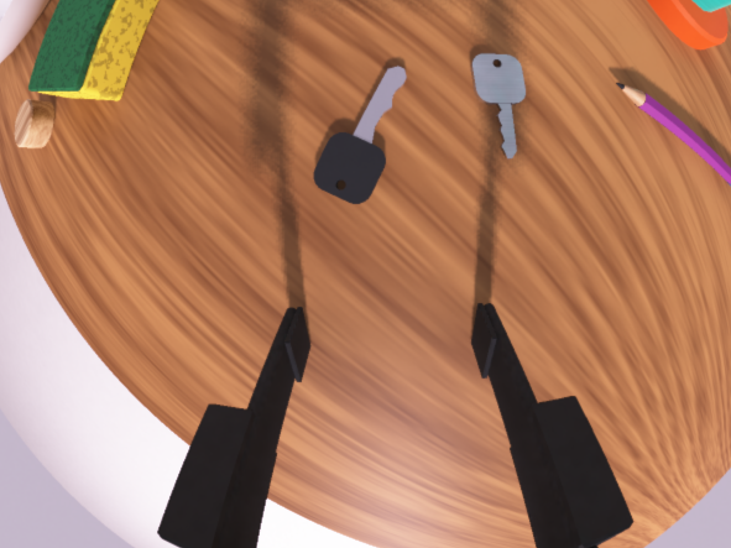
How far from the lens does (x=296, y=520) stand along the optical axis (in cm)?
118.4

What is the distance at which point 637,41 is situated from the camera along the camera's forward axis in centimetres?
8.6

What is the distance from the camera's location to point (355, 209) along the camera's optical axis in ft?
0.406

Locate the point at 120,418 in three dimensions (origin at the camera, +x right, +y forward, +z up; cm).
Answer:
(-121.3, 110.9, -72.8)

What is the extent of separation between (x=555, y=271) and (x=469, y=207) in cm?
5.2

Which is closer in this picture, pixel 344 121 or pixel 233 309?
pixel 344 121

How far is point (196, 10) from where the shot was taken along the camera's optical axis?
3.97 inches

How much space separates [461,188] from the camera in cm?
11.8

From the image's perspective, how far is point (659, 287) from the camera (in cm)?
12.3

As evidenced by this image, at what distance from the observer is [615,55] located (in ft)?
0.301

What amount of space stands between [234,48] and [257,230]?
85 millimetres

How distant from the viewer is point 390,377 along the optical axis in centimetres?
14.4

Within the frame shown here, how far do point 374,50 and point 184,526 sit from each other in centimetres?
16.7

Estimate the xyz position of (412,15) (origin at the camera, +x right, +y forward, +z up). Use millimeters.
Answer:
(17, 99, 108)

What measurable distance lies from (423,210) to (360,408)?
0.102 metres
